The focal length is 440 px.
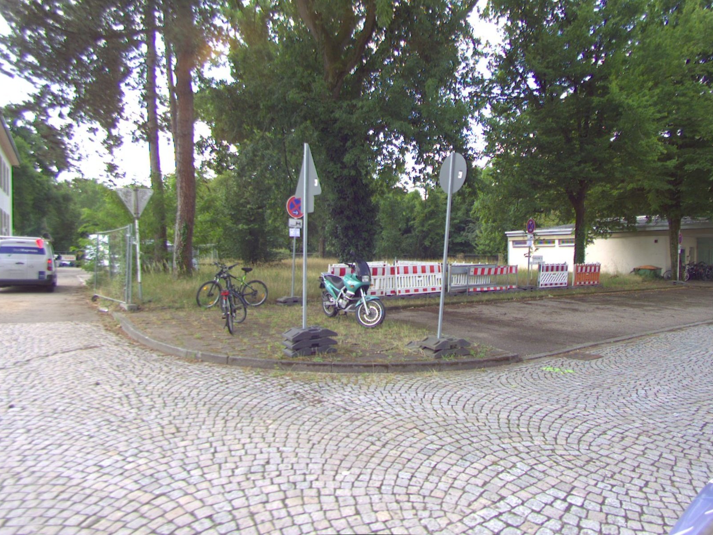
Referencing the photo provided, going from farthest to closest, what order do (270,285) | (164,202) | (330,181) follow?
(164,202) > (330,181) > (270,285)

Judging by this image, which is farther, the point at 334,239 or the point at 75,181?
the point at 334,239

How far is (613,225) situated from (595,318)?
25.0 metres

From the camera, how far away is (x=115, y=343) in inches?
301

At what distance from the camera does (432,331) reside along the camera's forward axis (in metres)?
8.70

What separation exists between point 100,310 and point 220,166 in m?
11.3

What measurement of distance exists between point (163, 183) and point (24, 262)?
7.41 metres

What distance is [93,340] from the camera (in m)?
7.93

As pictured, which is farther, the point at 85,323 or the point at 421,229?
the point at 421,229

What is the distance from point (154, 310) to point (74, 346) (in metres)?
3.34

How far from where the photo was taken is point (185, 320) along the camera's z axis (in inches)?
367

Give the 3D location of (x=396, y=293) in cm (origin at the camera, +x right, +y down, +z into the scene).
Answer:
(131, 79, 1430)

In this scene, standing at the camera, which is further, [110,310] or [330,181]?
[330,181]

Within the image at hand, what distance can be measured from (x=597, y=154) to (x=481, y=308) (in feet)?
32.2

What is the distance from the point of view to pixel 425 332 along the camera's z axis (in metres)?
8.49

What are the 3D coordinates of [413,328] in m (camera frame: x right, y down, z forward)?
(1.16, 1.19, 8.93)

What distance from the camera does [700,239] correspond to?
1306 inches

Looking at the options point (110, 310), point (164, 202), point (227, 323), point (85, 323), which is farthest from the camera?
point (164, 202)

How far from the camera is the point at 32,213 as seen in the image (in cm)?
7399

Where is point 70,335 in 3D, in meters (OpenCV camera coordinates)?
(-5.21, 1.18, 8.23)

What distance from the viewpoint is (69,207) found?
76438mm

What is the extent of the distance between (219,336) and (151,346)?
3.51ft

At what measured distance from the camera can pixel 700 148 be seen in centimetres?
2182
